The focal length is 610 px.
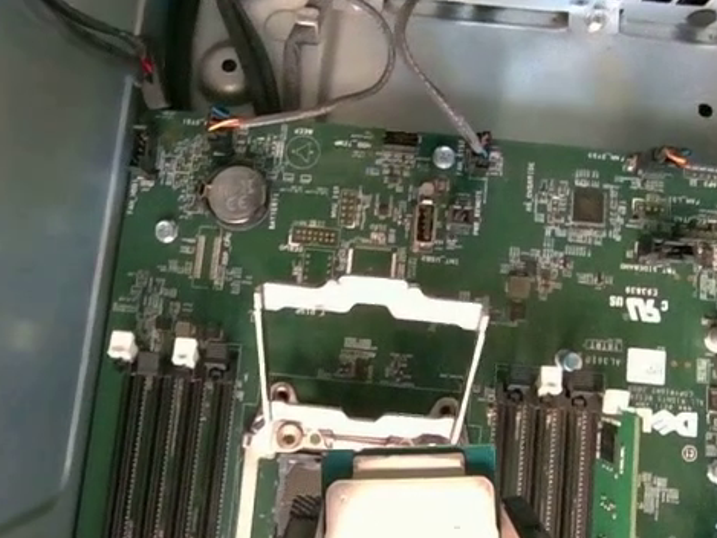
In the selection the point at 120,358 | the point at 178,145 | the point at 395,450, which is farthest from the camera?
the point at 178,145

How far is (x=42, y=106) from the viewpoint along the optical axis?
16.4 cm

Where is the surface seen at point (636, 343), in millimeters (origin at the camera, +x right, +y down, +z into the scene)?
(95, 25, 203)

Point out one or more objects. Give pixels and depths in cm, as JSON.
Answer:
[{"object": "green motherboard", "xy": [574, 239], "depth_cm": 20.8}, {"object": "cpu cover", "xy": [372, 297], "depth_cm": 15.5}]

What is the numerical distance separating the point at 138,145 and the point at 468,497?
0.154 metres

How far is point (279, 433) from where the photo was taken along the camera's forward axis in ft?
0.638

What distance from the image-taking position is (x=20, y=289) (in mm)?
163

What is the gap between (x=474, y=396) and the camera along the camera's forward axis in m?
0.203

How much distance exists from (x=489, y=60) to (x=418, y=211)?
0.256 feet

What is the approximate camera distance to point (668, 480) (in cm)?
19.7

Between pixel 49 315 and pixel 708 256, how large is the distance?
214 millimetres

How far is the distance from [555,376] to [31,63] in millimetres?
171

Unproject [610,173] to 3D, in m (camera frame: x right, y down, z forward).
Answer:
(0.089, -0.034, 0.211)

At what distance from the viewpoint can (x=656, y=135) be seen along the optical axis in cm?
22.6

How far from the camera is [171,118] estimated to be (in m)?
0.218

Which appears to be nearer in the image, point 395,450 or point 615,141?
point 395,450

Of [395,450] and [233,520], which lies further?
[233,520]

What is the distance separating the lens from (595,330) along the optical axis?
20.4 centimetres
